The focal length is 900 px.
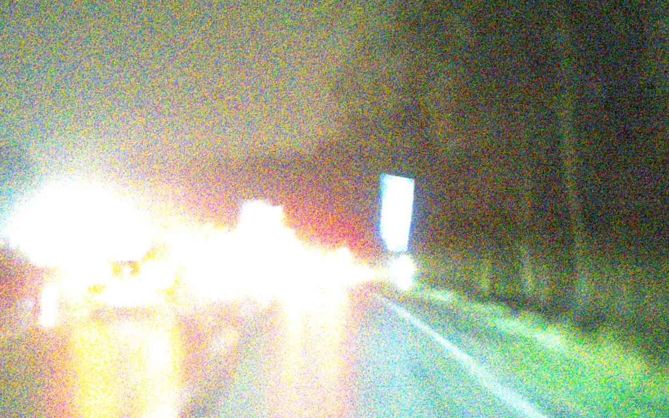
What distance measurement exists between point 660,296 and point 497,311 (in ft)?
12.8

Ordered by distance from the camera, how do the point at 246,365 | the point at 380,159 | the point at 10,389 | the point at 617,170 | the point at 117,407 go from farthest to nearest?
the point at 380,159
the point at 617,170
the point at 246,365
the point at 10,389
the point at 117,407

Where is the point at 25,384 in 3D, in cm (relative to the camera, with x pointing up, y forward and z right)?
(-168, 908, -310)

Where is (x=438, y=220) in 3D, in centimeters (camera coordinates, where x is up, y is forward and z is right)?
(-40, 3284, 380)

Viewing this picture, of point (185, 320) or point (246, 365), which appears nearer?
point (246, 365)

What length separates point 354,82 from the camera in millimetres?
32997

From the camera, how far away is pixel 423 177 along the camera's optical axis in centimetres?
3292

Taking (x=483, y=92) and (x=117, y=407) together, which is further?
(x=483, y=92)

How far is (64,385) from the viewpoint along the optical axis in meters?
9.08

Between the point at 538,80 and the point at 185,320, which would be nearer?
the point at 185,320

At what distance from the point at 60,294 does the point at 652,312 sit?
11.3m

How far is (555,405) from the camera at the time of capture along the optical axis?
8098mm

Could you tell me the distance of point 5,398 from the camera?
8340mm

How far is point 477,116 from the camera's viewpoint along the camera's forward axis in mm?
36371

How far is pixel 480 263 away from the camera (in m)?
32.5

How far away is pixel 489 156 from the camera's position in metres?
36.5

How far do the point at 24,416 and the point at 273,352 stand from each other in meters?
4.67

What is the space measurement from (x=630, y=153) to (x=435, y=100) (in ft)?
41.6

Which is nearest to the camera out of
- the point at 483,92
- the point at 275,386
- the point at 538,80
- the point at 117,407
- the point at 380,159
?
the point at 117,407

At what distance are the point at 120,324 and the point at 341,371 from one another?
7.20m

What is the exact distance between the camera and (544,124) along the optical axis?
2782 centimetres

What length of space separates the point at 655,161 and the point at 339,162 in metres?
15.6

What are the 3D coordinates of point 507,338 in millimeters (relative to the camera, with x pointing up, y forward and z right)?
(-1904, 13817, 2658)
